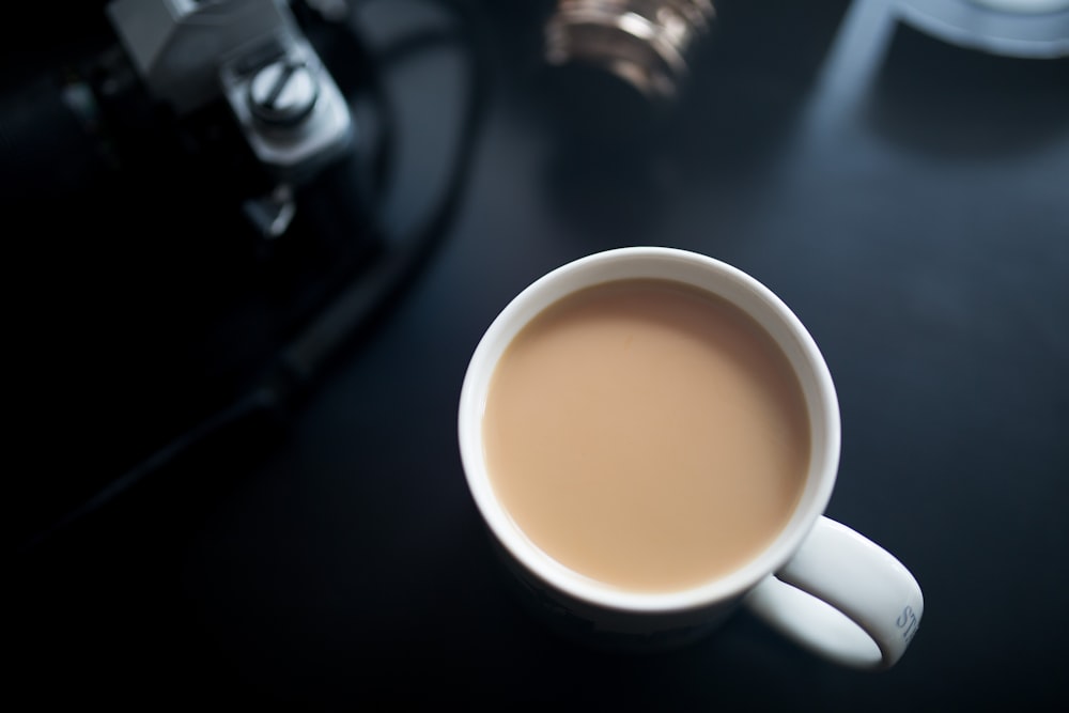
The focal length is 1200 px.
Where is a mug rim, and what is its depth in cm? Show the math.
Position in the image: (714, 284)
Edges: (461, 406), (839, 432)
Size in pixels = √((839 - 461)² + (432 - 406)²) = 379 px
Physical size ≈ 8.4 cm
Distance from the camera = focal length · physical size / size in pixels = 1200 · 8.4 / 379 = 26.6 cm
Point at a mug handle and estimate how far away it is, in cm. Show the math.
Position in the image: (842, 600)
Edges: (770, 576), (919, 623)
Size in pixels = √((919 - 770)² + (623 - 576)²) = 156 px
Physical size ≈ 3.5 cm
Distance from the camera = focal length · physical size / size in pixels = 1200 · 3.5 / 156 = 26.9 cm
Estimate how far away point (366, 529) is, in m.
0.343
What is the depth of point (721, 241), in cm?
37.4
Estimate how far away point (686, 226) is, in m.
0.376
